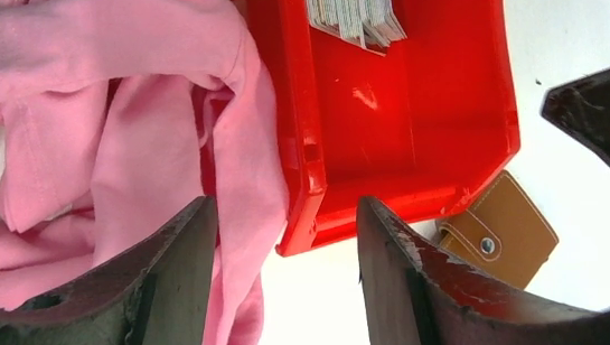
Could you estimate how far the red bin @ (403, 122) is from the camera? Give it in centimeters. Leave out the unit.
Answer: 30.9
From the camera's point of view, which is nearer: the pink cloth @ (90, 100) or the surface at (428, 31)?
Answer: pink cloth @ (90, 100)
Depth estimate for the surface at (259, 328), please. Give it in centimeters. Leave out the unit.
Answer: 25.0
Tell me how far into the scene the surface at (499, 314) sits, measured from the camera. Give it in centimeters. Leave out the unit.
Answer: 6.3
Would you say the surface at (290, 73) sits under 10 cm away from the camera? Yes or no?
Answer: no
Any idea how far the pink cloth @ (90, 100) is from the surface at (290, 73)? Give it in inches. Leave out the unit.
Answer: 3.2
